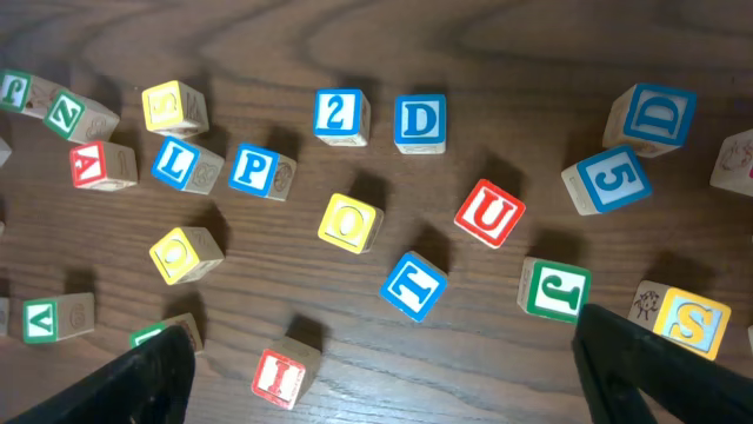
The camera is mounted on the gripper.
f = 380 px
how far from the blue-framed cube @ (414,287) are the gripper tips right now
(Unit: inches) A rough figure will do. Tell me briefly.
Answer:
5 inches from the fingertips.
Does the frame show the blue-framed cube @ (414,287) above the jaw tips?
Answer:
Yes.
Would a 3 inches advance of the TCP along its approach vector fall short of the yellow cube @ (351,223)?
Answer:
Yes
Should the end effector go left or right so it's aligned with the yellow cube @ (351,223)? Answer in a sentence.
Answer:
That's left.
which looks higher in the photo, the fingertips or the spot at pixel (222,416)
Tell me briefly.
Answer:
The fingertips are higher in the photo.
